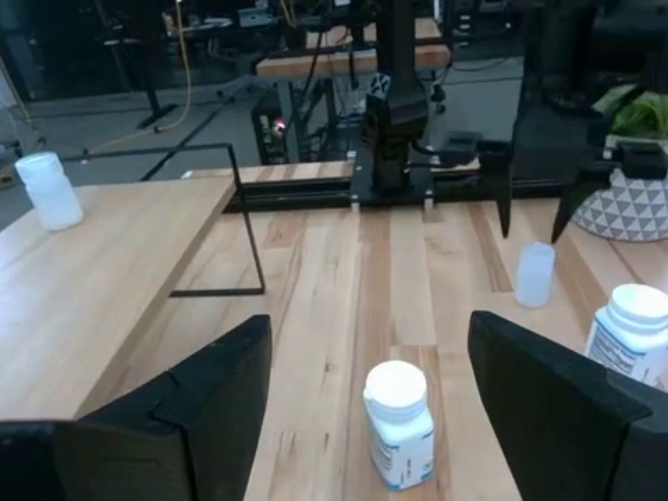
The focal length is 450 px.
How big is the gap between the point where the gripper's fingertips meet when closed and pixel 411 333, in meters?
0.354

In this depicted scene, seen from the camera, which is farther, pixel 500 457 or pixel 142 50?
pixel 142 50

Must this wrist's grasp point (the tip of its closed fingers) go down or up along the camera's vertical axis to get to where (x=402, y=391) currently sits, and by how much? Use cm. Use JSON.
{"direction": "down", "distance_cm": 7.0}

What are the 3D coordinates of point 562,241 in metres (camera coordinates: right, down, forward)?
(0.283, -0.011, 0.559)

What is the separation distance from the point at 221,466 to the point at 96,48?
5.122m

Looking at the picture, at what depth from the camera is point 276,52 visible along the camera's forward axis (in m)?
2.067

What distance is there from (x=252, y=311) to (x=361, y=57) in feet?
5.178

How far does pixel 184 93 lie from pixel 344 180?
14.221 feet

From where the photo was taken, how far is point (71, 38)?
164.67 inches

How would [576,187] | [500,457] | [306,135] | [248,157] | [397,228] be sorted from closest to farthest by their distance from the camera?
[500,457] < [576,187] < [397,228] < [306,135] < [248,157]

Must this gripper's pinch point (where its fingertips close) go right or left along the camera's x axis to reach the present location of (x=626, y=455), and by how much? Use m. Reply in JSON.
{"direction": "right", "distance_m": 0.029}

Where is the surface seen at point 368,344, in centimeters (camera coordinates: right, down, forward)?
(3.3, 9.2, 44.3)

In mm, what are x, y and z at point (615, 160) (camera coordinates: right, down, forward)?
(238, -76, 381)

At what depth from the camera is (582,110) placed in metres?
0.356

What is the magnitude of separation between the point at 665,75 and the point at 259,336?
34.7cm

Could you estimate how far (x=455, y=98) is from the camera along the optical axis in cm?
396.4

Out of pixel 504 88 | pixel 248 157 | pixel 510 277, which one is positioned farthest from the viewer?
pixel 504 88

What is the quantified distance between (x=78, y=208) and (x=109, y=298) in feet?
0.507

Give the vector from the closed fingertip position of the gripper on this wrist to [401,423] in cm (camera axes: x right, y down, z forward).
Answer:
(3.5, 9.0, 17.8)

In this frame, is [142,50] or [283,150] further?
[142,50]

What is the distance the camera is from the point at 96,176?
3.015m

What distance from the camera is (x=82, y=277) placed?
32.0cm

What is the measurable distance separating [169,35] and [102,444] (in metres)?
4.765

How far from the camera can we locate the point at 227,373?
7.4 centimetres

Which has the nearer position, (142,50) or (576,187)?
(576,187)

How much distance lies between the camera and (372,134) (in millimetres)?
642

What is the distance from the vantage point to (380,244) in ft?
1.962
